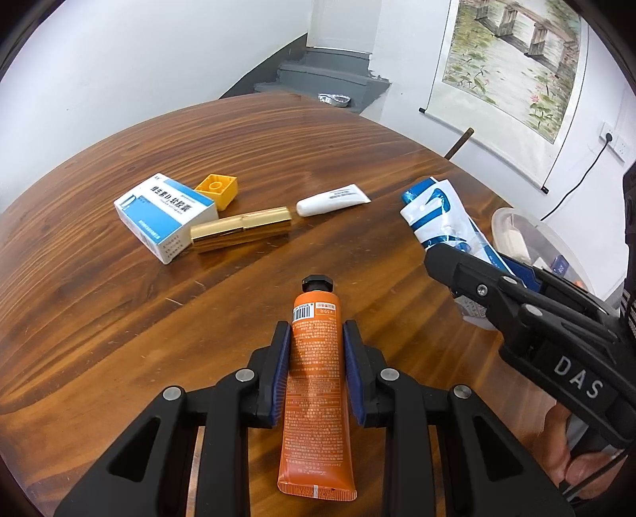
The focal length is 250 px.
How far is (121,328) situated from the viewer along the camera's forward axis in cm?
13.2

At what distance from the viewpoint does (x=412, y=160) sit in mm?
345

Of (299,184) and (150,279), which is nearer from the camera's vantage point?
(150,279)

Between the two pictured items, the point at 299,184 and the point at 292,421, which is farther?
the point at 299,184

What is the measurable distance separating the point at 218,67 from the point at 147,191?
1.740 meters

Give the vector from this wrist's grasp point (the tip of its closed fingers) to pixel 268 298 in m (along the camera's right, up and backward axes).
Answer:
(-0.031, 0.012, -0.033)

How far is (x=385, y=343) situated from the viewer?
15.0cm

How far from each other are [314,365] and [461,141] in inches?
39.65

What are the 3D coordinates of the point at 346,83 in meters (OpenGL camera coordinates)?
(0.196, 1.075, -1.138)

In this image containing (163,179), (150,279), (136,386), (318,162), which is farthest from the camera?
(318,162)

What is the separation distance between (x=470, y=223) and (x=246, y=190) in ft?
0.695

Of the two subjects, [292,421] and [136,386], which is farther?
[136,386]

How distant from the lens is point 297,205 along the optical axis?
21.1 centimetres

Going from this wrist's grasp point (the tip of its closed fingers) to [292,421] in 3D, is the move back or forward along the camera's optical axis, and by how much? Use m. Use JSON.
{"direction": "back", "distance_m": 0.044}

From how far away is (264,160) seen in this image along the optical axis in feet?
0.946

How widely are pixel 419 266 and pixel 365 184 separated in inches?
4.95

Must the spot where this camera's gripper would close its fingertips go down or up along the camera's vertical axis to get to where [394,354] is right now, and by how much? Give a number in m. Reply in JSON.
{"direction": "down", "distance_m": 0.023}

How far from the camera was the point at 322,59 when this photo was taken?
55.14 inches

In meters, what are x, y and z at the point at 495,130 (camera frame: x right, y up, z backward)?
(0.859, 0.639, -0.772)

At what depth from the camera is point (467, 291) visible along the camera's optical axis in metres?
0.095

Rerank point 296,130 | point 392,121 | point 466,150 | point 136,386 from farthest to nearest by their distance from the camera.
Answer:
point 392,121 > point 466,150 > point 296,130 > point 136,386

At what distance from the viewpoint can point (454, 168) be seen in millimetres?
360

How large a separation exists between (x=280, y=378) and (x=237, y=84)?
2.008 metres

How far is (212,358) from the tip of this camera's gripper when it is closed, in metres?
0.066

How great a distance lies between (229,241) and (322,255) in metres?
0.074

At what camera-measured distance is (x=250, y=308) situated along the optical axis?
0.158m

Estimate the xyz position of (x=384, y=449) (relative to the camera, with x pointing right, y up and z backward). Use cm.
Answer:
(4.0, -10.4, -10.5)
